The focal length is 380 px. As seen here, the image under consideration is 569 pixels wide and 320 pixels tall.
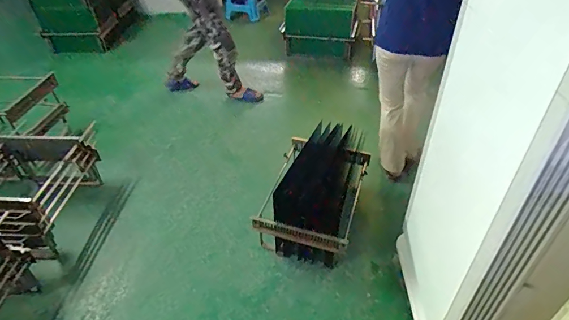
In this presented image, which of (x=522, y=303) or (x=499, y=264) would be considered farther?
(x=522, y=303)

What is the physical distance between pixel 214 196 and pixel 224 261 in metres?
0.439

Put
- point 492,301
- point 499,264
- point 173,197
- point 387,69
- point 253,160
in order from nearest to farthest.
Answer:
point 499,264, point 492,301, point 387,69, point 173,197, point 253,160

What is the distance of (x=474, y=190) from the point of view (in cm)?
135.9

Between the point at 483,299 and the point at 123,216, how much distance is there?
173.8 cm

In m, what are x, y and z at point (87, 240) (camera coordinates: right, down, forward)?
(-0.980, 0.402, 1.918)

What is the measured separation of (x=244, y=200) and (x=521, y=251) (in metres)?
1.488

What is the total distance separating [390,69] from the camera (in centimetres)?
189.9

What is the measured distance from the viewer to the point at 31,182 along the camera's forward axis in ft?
7.352

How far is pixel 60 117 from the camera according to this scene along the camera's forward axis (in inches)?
97.39

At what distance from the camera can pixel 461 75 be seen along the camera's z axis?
3.893 ft

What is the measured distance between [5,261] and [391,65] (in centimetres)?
186.1

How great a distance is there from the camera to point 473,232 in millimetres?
1401

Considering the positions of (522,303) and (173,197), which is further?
(173,197)

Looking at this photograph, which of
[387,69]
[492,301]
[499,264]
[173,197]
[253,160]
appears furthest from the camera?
[253,160]

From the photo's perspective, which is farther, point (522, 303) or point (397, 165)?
point (397, 165)

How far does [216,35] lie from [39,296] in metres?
1.758

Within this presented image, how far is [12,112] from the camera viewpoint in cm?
233.3

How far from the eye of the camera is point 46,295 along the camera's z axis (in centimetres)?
175.6

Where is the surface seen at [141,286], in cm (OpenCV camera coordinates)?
(-65.3, 57.6, 175.2)

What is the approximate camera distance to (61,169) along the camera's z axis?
6.175ft

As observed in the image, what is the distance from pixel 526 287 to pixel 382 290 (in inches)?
30.20

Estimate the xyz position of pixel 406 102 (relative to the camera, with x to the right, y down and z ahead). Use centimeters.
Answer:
(64.6, -30.7, 203.9)
